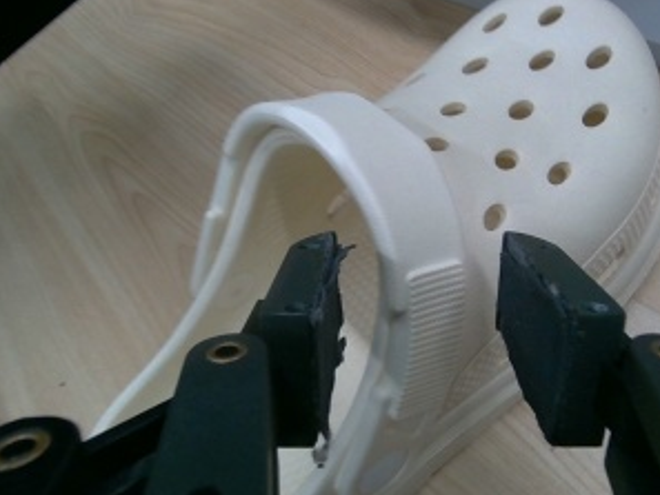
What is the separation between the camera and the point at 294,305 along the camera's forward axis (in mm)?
76

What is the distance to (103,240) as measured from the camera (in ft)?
0.953

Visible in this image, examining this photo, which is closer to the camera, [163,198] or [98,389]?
[98,389]

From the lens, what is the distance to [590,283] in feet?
0.243

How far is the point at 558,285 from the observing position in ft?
0.245

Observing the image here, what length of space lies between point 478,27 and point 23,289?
0.283m

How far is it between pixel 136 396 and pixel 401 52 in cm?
21.7

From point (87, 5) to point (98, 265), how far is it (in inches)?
11.42

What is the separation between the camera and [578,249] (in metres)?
0.120

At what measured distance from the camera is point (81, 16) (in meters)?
0.439

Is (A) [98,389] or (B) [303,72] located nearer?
(A) [98,389]

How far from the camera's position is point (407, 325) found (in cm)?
10.4

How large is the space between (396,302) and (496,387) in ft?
0.214

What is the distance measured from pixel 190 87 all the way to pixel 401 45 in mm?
145

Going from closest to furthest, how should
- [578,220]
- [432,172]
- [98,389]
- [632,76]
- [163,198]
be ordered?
[432,172]
[578,220]
[632,76]
[98,389]
[163,198]

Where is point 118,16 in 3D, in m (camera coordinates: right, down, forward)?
(-0.172, -0.190, 0.415)

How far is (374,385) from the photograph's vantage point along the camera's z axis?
0.112m

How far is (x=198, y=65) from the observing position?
0.339 metres

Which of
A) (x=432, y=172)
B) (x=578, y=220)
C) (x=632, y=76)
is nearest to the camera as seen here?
(x=432, y=172)

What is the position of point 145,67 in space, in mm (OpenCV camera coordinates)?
(-132, -130, 363)

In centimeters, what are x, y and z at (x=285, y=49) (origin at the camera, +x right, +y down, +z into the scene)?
(-2.8, -12.6, 31.1)

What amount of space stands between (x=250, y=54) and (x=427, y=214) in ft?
0.851
